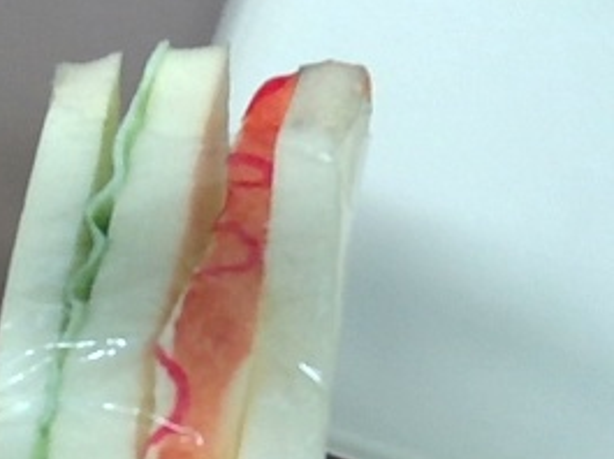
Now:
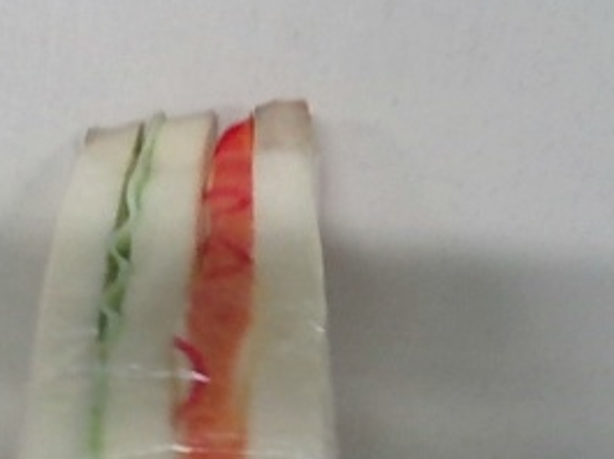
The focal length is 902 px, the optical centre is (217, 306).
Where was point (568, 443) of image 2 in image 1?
out of view
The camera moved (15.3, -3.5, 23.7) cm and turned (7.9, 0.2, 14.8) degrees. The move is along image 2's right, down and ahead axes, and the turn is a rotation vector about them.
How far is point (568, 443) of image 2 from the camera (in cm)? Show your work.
Match in image 1: out of view, so can't triangulate
Estimated depth ≈ 20.9 cm
